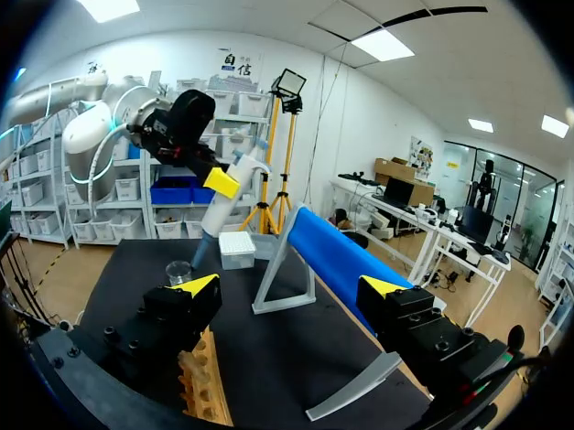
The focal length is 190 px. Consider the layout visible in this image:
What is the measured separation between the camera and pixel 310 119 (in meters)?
2.38

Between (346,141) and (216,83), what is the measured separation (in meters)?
2.03

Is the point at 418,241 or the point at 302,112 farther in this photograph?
the point at 418,241

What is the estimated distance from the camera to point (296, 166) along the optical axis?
2558mm

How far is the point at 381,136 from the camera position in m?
2.95

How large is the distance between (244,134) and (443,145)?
5.62 m

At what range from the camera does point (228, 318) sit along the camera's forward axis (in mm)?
386

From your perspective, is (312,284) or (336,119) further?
(336,119)

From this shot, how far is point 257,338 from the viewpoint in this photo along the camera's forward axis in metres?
0.34

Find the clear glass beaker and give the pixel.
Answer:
(179,269)

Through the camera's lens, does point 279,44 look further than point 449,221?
Yes

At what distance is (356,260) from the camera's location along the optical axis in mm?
214

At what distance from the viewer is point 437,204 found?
3878 millimetres

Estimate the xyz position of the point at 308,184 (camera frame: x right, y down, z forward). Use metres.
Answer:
(0.312, -0.437, 2.721)

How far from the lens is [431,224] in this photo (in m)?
1.30

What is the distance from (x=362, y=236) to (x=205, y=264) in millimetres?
1696

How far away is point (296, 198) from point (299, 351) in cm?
246.7

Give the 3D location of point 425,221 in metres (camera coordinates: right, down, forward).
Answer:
(1.176, 0.066, 1.342)
